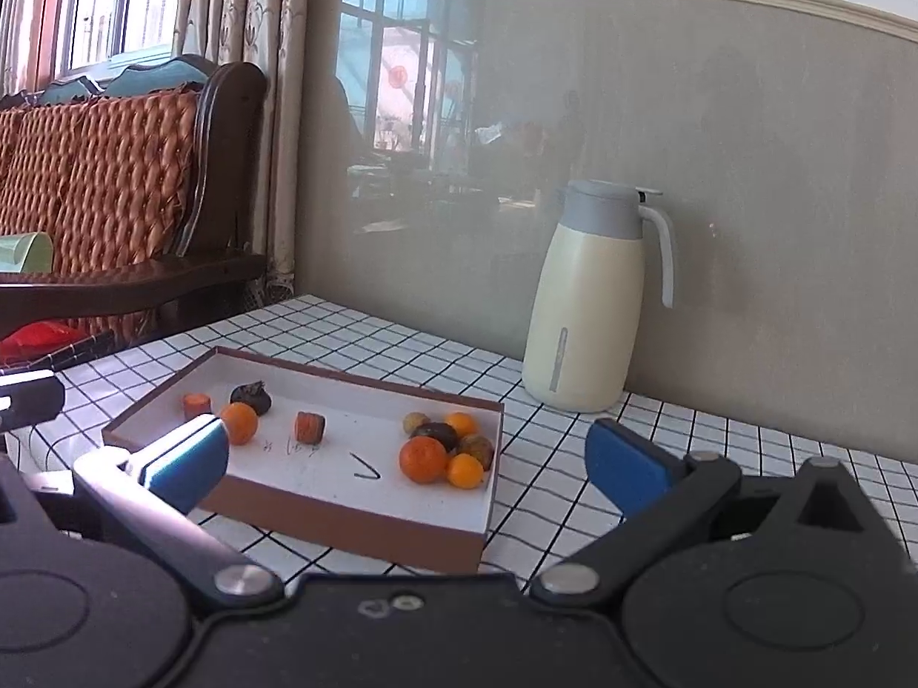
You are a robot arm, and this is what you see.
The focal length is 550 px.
the grey lid at [601, 208] breadth: 6.0 centimetres
the brown-walled tray at [441, 539] vs the grey lid at [601, 208] closest: the brown-walled tray
